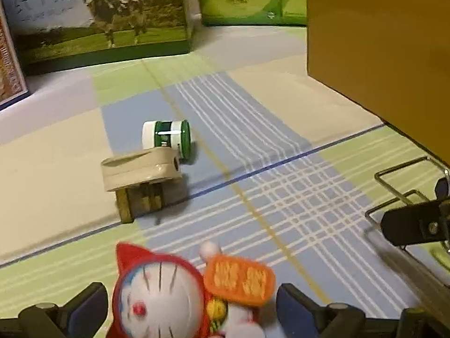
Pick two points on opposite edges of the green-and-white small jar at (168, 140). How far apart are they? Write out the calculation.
True span ≈ 3.7 cm
Edge pixels: (142, 140), (190, 140)
Span in pixels = 190 − 142 = 48 px
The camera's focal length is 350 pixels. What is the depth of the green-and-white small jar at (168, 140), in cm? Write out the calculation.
Distance = focal length × true span ÷ span in pixels = 350 × 3.7 ÷ 48 = 27.0 cm
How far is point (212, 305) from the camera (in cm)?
13.7
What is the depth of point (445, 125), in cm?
21.8
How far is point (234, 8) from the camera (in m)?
0.501
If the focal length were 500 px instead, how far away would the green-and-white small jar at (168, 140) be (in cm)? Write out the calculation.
Distance = focal length × true span ÷ span in pixels = 500 × 3.7 ÷ 48 = 38.5 cm
